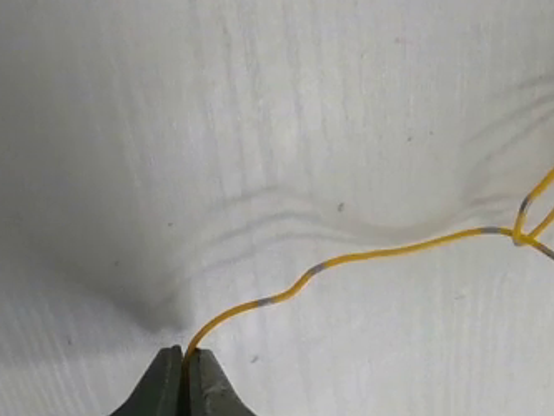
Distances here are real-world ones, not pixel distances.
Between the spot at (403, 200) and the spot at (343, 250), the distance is 1.7 cm.
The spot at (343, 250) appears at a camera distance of 15.1 cm.
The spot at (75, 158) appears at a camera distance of 12.4 cm.
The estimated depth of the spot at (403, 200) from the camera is 15.0 cm.
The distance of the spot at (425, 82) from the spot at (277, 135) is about 3.1 cm.
